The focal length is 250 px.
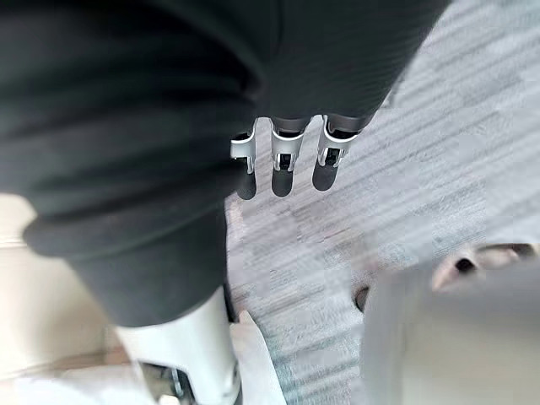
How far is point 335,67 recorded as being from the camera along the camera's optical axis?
0.212ft

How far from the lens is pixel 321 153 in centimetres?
14.6

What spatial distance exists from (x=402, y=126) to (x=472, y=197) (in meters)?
0.209

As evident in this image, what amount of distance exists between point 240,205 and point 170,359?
24.12 inches

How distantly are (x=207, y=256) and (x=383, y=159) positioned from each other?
604 millimetres

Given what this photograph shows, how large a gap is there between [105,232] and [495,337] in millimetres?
200

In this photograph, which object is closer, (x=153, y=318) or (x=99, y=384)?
(x=153, y=318)

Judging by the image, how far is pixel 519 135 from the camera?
0.504 metres

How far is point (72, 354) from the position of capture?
38.8cm

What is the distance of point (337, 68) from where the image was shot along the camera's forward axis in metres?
0.065

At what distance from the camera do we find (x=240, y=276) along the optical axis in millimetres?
628

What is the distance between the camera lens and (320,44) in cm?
5.8

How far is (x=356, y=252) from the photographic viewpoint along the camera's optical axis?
55.2 centimetres

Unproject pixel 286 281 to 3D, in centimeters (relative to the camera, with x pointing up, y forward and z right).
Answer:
(-15.7, 58.8, 5.5)

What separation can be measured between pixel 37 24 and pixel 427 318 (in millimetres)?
240

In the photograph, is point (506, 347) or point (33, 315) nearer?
point (506, 347)

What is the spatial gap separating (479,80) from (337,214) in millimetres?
424

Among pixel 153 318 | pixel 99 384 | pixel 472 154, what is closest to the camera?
pixel 153 318

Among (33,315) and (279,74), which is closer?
(279,74)

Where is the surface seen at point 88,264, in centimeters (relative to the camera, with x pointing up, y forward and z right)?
(-1.1, 5.4, -3.7)

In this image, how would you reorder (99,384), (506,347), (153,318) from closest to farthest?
1. (153,318)
2. (506,347)
3. (99,384)

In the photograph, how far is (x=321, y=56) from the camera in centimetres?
6.1

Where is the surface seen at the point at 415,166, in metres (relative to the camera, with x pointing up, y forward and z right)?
(0.101, 0.553, 0.331)
